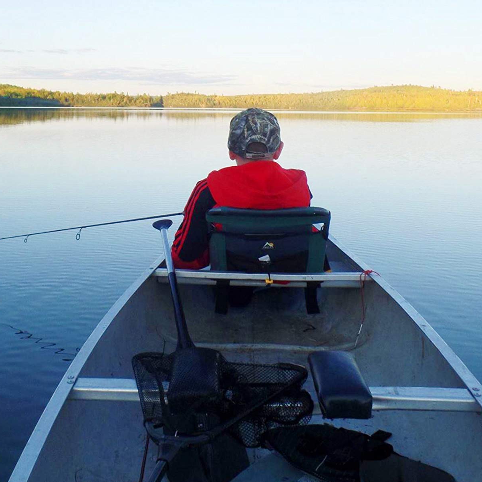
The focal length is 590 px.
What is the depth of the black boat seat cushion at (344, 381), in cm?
217.8
